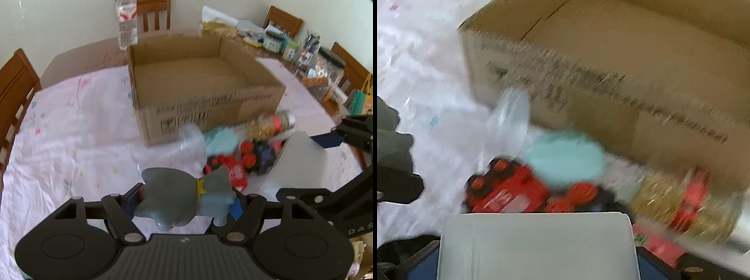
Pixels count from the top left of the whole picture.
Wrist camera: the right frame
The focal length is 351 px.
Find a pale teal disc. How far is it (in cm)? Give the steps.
Position in the image: (565, 157)
Edges: (522, 159), (606, 159)
Span in the image = 606 - 522 = 84 px
Physical span ≈ 6.1 cm
Distance from the camera = focal length × physical span / span in the image = 351 × 6.1 / 84 = 25.5 cm
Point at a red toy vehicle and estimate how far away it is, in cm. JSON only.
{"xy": [504, 196], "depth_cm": 22.2}
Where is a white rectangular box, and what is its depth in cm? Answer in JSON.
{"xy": [539, 274], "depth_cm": 12.4}
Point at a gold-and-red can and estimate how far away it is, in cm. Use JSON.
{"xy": [687, 207], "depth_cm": 20.5}
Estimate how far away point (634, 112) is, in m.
0.229
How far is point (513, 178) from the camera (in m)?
0.232
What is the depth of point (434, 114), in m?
0.303
